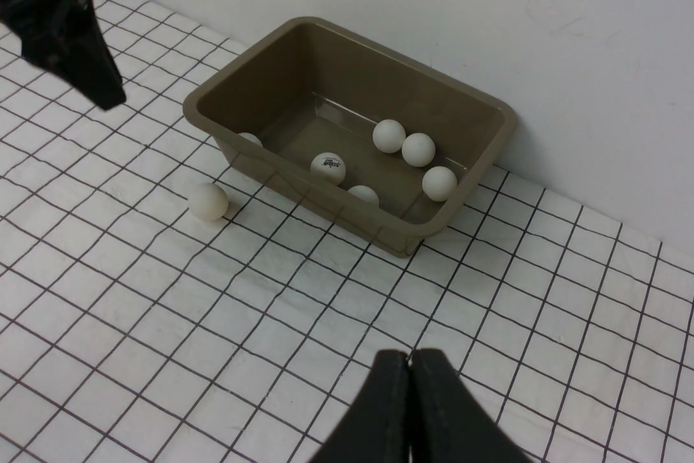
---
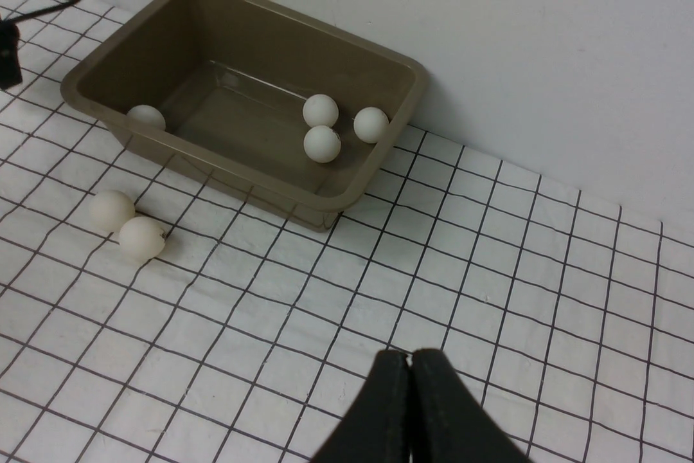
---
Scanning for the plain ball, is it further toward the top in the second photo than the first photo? no
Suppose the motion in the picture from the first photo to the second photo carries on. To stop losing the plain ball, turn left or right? left
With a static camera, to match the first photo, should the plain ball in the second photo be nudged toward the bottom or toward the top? toward the top
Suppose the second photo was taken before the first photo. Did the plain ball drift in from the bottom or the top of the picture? the bottom
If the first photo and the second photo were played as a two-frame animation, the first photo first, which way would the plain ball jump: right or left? left
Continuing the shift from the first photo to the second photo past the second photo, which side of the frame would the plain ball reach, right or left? left
